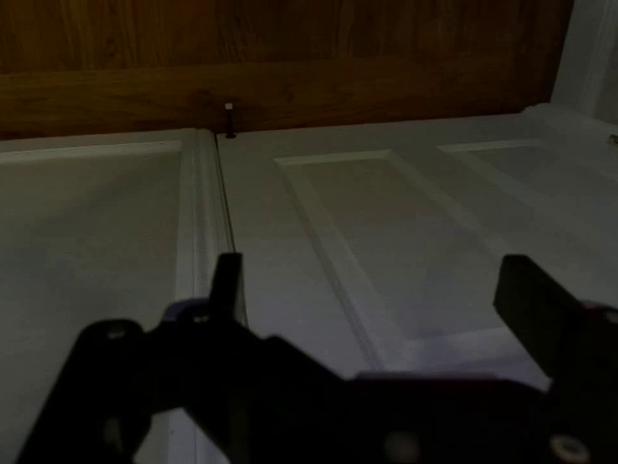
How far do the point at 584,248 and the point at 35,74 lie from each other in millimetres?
1076

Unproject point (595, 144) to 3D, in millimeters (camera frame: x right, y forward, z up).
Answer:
(611, 1044, 188)

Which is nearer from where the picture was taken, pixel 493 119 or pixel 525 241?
pixel 525 241

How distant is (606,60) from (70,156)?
122.2 centimetres

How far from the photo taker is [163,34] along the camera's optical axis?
101.9 cm

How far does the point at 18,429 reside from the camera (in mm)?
373

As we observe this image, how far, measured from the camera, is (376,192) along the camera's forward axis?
0.814 metres

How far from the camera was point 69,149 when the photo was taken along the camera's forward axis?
97.6cm

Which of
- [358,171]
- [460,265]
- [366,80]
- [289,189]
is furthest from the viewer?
[366,80]

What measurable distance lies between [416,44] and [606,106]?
460 millimetres

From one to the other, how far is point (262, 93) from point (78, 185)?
1.612 ft

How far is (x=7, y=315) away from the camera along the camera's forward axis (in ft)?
1.646

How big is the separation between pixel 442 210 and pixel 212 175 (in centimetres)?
40.8

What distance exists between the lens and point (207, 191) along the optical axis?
0.784 m

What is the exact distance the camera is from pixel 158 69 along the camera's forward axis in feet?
3.434

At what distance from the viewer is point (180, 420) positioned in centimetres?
38.6

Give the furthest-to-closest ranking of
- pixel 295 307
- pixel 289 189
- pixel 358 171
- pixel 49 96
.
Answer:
pixel 49 96 → pixel 358 171 → pixel 289 189 → pixel 295 307

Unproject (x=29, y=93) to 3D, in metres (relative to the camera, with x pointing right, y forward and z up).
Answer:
(-0.611, 1.006, 0.303)

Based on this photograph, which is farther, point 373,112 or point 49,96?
point 373,112

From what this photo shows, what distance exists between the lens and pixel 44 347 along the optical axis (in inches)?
18.03

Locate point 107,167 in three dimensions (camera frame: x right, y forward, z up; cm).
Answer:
(-39.5, 90.8, 12.6)

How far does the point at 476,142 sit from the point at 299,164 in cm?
41.0

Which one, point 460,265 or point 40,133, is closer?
point 460,265
